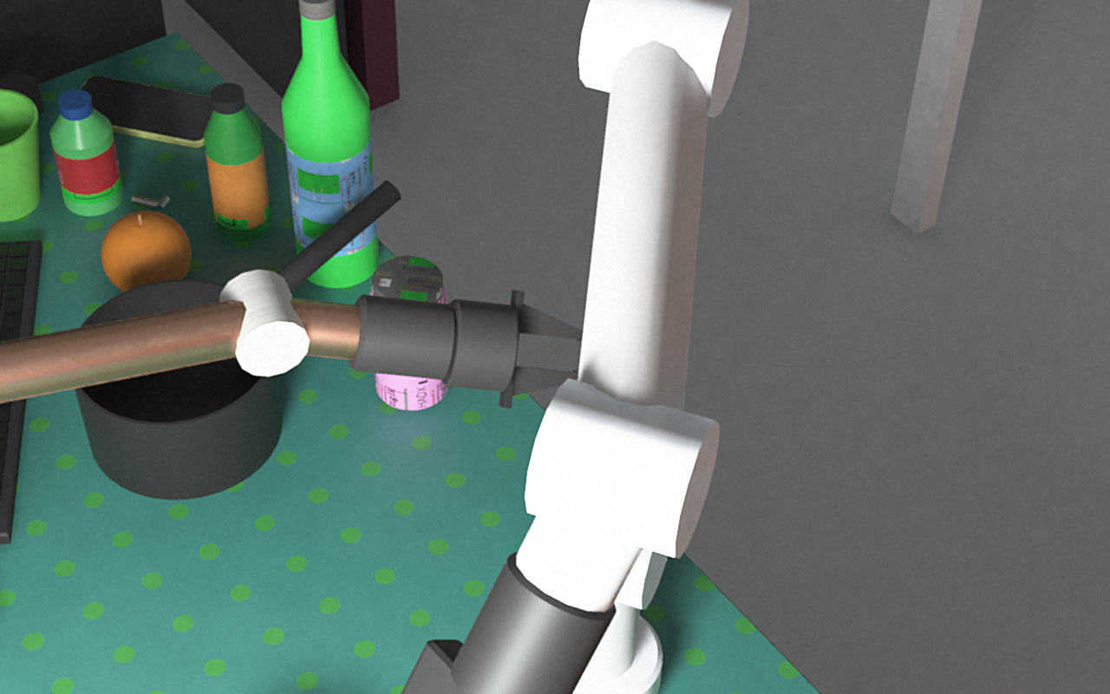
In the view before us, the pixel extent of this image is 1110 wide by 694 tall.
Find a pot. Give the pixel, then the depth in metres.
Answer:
[199,389], 1.701 metres

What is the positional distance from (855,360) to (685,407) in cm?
29.0

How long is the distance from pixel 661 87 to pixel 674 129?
0.029 m

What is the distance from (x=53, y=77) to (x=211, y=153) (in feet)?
1.296

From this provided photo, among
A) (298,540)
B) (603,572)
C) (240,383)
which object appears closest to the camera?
(603,572)

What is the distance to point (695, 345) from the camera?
304.6cm

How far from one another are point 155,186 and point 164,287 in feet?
0.848

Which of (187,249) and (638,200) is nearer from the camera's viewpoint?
(638,200)

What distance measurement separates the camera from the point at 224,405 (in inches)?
66.48

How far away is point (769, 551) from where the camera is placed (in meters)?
2.759

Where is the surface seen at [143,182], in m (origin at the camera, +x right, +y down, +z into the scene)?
(-0.403, -0.161, 1.901)

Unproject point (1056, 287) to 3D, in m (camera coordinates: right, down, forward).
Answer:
(0.814, -0.096, 3.154)

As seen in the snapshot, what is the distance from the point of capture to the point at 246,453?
1615 mm

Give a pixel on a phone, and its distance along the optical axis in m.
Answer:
[151,110], 1.967 m

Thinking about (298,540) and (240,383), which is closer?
(298,540)

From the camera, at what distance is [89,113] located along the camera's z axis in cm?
180.4

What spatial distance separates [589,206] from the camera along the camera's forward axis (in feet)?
10.745

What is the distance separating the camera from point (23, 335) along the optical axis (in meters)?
1.731

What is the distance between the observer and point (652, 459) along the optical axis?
968mm
